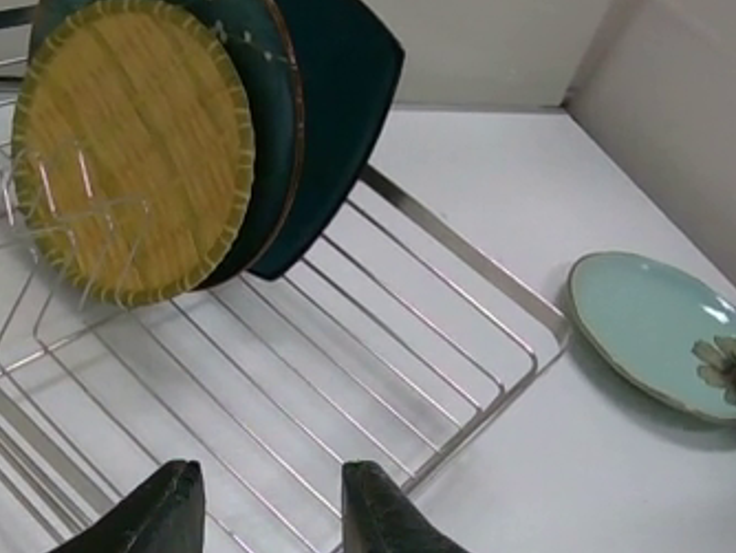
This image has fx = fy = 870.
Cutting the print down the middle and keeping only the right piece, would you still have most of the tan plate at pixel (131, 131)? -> no
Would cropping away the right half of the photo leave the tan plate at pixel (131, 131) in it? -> yes
